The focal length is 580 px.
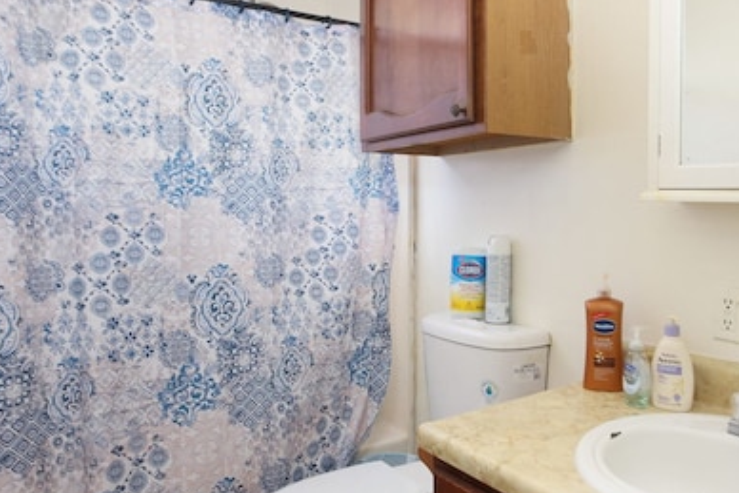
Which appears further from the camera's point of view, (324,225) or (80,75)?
(324,225)

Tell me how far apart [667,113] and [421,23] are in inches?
24.8

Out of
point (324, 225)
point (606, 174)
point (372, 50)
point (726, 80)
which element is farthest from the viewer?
point (324, 225)

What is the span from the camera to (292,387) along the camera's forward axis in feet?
6.30

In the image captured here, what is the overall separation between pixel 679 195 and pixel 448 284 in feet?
3.16

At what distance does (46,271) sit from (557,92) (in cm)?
138

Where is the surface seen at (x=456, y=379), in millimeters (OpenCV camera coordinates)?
(235, 350, 1515)

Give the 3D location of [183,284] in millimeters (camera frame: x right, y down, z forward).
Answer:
(-526, 107, 1765)

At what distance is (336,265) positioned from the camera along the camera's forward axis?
196 centimetres

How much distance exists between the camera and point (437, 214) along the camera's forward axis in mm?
1905

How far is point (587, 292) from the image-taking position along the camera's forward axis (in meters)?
1.32

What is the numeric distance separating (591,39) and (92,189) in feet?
4.45

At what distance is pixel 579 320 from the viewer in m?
1.35

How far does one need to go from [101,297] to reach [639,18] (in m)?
1.53

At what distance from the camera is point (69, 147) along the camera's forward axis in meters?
1.64

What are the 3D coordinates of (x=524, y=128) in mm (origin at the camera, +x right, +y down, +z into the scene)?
(353, -267, 1252)

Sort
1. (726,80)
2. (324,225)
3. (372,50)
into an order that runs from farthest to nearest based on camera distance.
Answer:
1. (324,225)
2. (372,50)
3. (726,80)

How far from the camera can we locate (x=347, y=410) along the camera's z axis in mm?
2010

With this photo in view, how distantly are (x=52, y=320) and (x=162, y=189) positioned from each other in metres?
0.44

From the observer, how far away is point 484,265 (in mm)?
1586

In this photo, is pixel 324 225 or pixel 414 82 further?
pixel 324 225

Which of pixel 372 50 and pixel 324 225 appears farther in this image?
pixel 324 225

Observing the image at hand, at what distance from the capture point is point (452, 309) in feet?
5.43
